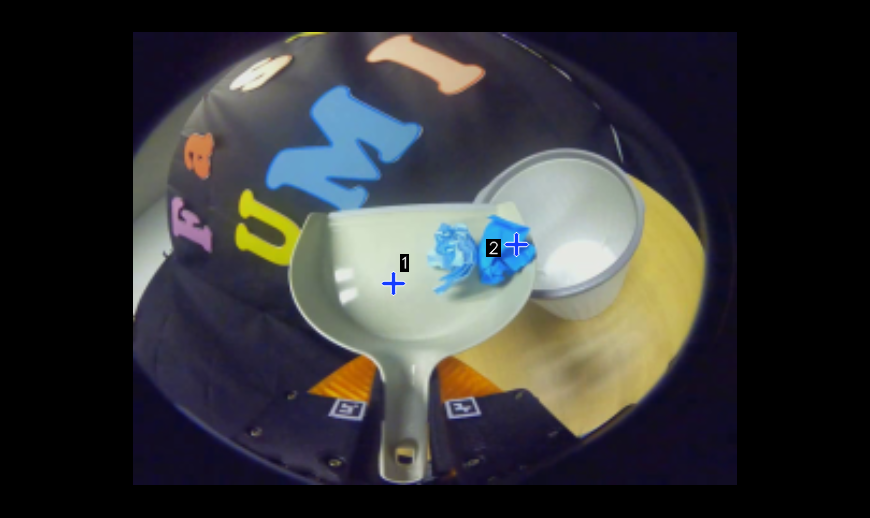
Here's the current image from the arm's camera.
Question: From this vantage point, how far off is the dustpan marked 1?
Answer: ~0.161 m

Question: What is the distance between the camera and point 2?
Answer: ~0.143 m

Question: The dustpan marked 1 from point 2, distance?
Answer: ~0.104 m

